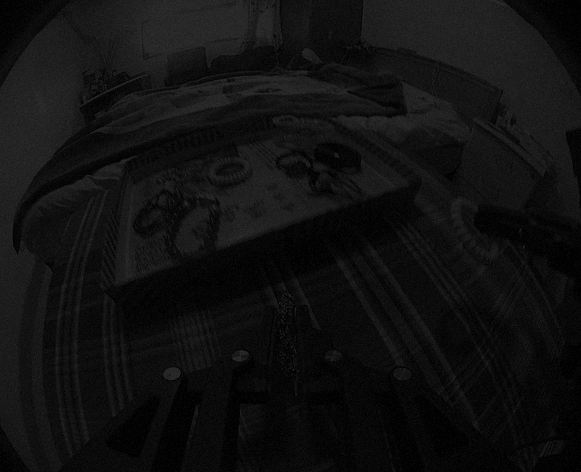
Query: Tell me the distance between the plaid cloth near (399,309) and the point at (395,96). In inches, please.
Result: 45.8
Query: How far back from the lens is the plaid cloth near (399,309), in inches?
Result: 6.1
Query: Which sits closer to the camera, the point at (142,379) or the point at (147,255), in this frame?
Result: point at (142,379)
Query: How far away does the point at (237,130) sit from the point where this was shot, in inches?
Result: 11.8
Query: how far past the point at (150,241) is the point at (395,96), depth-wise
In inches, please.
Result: 24.9
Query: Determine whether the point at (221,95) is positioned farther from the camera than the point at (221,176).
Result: Yes.
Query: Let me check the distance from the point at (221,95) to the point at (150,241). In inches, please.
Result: 35.4
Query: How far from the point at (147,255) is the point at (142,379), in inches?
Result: 4.4
